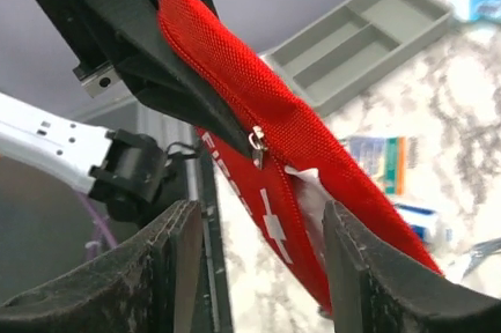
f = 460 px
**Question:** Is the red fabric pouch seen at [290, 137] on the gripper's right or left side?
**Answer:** right

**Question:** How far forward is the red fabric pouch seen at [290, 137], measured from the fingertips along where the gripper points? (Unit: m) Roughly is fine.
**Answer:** approx. 0.03 m

